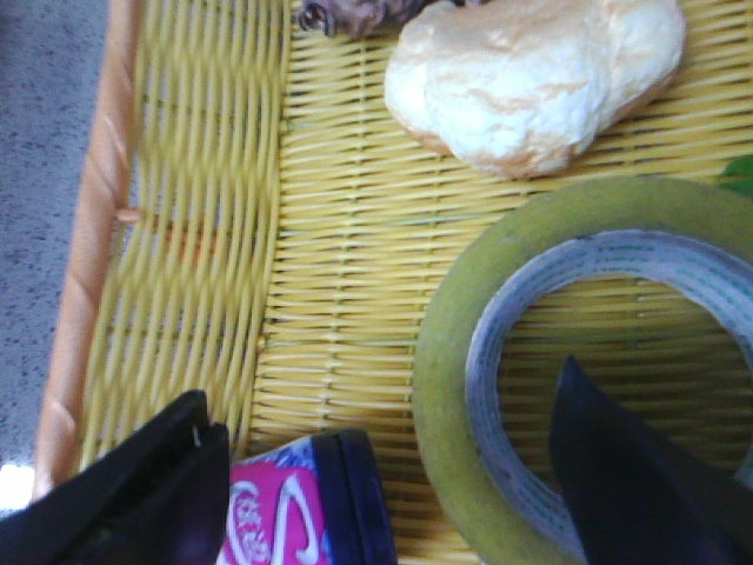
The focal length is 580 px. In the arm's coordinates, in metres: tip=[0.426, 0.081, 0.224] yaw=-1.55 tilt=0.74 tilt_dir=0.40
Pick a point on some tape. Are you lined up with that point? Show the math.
Tape: pixel (680, 234)
Going straight down, the gripper lands at: (439, 434)
Offset right in the image ~ 0.065 m
Offset up in the image ~ 0.048 m
Image right, in the arm's axes = (cos(yaw), sin(yaw)) = (cos(-1.55), sin(-1.55)) = (0.021, -1.000)
Image up, in the arm's axes = (-sin(yaw), cos(yaw)) = (1.000, 0.021)
Move = offset right * image right + offset up * image up = 0.065 * (0.021, -1.000) + 0.048 * (1.000, 0.021) = (0.049, -0.064) m
Goal = tip + move = (0.426, 0.081) + (0.049, -0.064) = (0.475, 0.017) m
Distance to move = sqrt(0.049**2 + (-0.064)**2) = 0.081 m
Lined up (within 0.02 m)? 0.081 >= 0.02, so no
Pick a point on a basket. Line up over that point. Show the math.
Basket: pixel (267, 234)
Going straight down, the gripper lands at: (439, 434)
Offset right in the image ~ -0.078 m
Offset up in the image ~ 0.085 m
Image right, in the arm's axes = (cos(yaw), sin(yaw)) = (cos(-1.55), sin(-1.55)) = (0.021, -1.000)
Image up, in the arm's axes = (-sin(yaw), cos(yaw)) = (1.000, 0.021)
Move = offset right * image right + offset up * image up = -0.078 * (0.021, -1.000) + 0.085 * (1.000, 0.021) = (0.083, 0.080) m
Goal = tip + move = (0.426, 0.081) + (0.083, 0.080) = (0.509, 0.161) m
Distance to move = sqrt(0.083**2 + 0.080**2) = 0.115 m
Lined up before the move (within 0.02 m)? 0.115 >= 0.02, so no
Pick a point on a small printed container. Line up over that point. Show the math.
Small printed container: pixel (307, 499)
Going straight down, the gripper lands at: (439, 434)
Offset right in the image ~ -0.039 m
Offset up in the image ~ -0.015 m
Image right, in the arm's axes = (cos(yaw), sin(yaw)) = (cos(-1.55), sin(-1.55)) = (0.021, -1.000)
Image up, in the arm's axes = (-sin(yaw), cos(yaw)) = (1.000, 0.021)
Move = offset right * image right + offset up * image up = -0.039 * (0.021, -1.000) + (-0.015) * (1.000, 0.021) = (-0.016, 0.039) m
Goal = tip + move = (0.426, 0.081) + (-0.016, 0.039) = (0.410, 0.120) m
Distance to move = sqrt((-0.016)**2 + 0.039**2) = 0.042 m
Lined up before the move (within 0.02 m)? 0.042 >= 0.02, so no
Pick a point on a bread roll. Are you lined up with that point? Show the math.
Bread roll: pixel (508, 85)
Going straight down, the gripper lands at: (439, 434)
Offset right in the image ~ 0.028 m
Offset up in the image ~ 0.099 m
Image right, in the arm's axes = (cos(yaw), sin(yaw)) = (cos(-1.55), sin(-1.55)) = (0.021, -1.000)
Image up, in the arm's axes = (-sin(yaw), cos(yaw)) = (1.000, 0.021)
Move = offset right * image right + offset up * image up = 0.028 * (0.021, -1.000) + 0.099 * (1.000, 0.021) = (0.100, -0.026) m
Goal = tip + move = (0.426, 0.081) + (0.100, -0.026) = (0.526, 0.055) m
Distance to move = sqrt(0.100**2 + (-0.026)**2) = 0.103 m
Lined up (within 0.02 m)? 0.103 >= 0.02, so no
